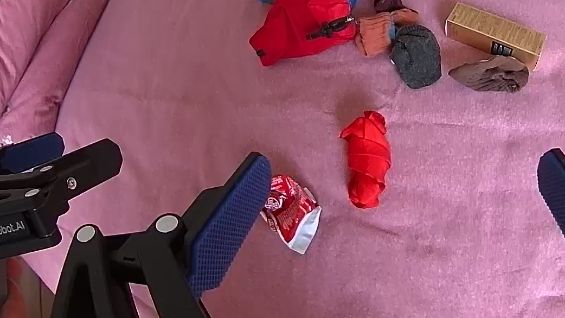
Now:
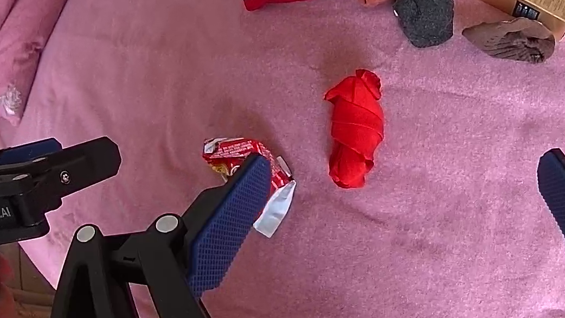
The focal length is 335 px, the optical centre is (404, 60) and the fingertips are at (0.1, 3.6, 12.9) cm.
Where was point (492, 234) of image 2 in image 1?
[489, 235]
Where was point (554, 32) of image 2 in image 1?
[527, 64]
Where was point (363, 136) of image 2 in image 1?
[374, 164]
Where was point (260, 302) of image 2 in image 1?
[296, 313]
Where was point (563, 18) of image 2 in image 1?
[533, 51]
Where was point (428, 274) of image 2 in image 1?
[438, 273]
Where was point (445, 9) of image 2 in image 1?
[433, 55]
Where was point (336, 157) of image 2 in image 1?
[354, 182]
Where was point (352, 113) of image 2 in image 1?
[364, 146]
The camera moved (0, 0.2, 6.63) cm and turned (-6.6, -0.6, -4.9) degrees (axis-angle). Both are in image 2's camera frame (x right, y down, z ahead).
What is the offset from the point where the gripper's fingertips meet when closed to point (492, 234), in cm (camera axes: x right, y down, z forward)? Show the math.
Match in image 1: (489, 235)
Lens distortion: too large to triangulate
Depth by eye ≈ 24.6 cm
Right of the camera ≈ 7.4 cm
Down from the camera ≈ 14.5 cm
Offset = (right, down, depth) − fingertips = (7.4, 14.5, 24.6) − (0.1, 3.6, 12.9) = (7.3, 10.9, 11.7) cm
Would the fingertips close on that exact spot? no
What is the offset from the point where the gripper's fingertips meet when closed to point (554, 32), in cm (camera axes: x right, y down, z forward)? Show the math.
Match in image 1: (527, 64)
Lens distortion: too large to triangulate
Depth by eye ≈ 31.9 cm
Right of the camera ≈ 15.5 cm
Down from the camera ≈ -2.8 cm
Offset = (right, down, depth) − fingertips = (15.5, -2.8, 31.9) − (0.1, 3.6, 12.9) = (15.4, -6.4, 19.0) cm
Would the fingertips close on that exact spot? no
